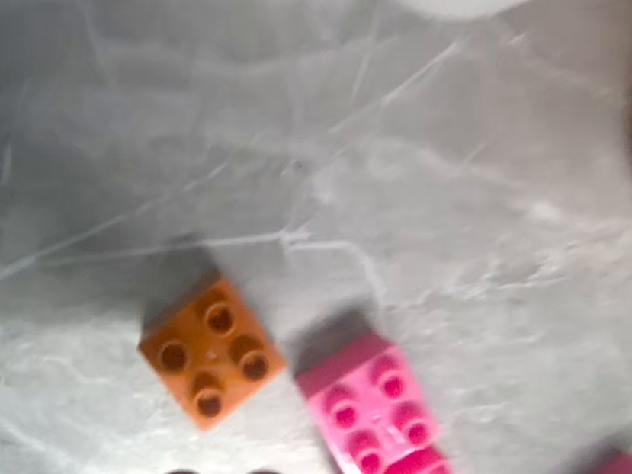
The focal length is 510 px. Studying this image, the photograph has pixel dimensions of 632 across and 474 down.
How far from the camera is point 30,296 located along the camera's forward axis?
0.476ft

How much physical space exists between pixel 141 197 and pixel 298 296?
0.190 ft

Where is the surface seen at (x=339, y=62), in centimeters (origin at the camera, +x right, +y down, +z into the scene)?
(0.6, -5.0, 16.6)

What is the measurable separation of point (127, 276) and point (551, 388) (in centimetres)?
15.1

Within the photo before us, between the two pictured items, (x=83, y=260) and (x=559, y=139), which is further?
(x=559, y=139)

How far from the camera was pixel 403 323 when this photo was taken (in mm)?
177

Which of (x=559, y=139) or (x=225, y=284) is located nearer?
(x=225, y=284)

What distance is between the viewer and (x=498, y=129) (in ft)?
0.594

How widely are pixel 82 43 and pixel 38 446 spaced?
0.118 metres

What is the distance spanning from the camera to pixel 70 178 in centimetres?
14.6

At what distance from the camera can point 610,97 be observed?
19.0 cm

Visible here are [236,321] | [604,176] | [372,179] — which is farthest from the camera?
[604,176]

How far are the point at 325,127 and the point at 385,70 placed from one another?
0.082 feet

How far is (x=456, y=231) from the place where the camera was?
0.180m

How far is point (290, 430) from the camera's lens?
6.67 inches

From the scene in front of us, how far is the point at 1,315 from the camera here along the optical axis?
143mm

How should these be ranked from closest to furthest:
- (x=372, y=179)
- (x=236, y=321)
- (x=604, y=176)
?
1. (x=236, y=321)
2. (x=372, y=179)
3. (x=604, y=176)

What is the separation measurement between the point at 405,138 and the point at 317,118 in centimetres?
2.9

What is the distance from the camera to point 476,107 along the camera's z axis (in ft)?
0.586

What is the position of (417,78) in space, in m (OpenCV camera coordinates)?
(0.030, -0.046, 0.173)

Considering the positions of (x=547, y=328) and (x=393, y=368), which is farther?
(x=547, y=328)

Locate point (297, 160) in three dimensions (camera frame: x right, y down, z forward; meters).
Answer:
(-0.007, -0.022, 0.165)

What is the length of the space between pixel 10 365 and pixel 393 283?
0.412 feet
